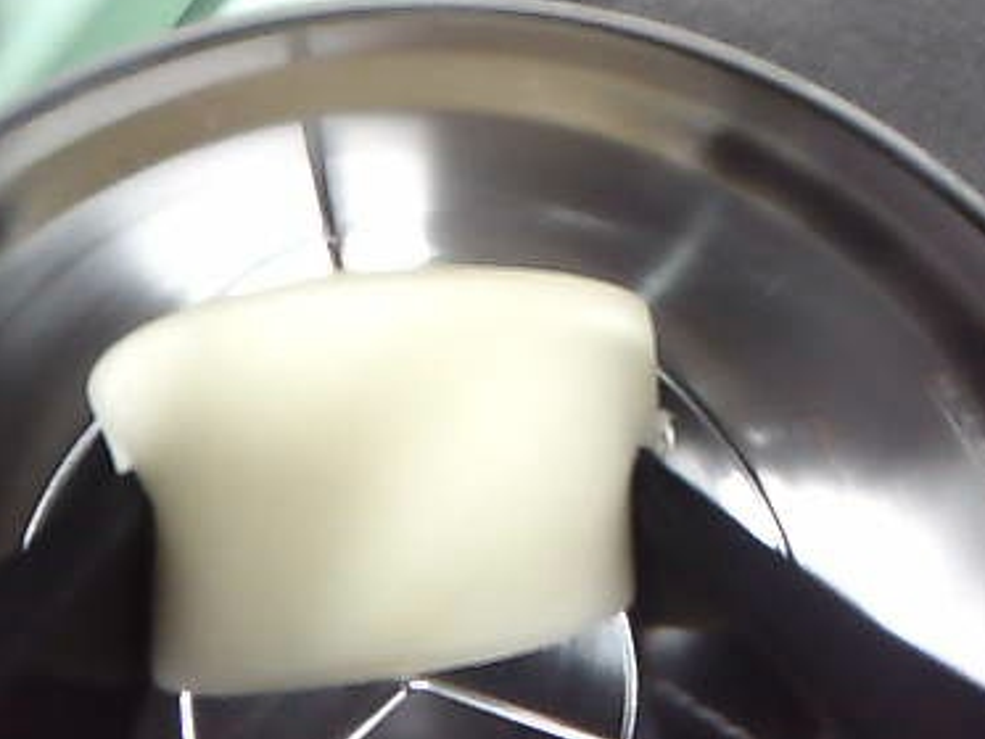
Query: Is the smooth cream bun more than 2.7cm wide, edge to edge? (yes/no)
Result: Yes
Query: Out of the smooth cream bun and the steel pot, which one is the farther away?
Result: steel pot
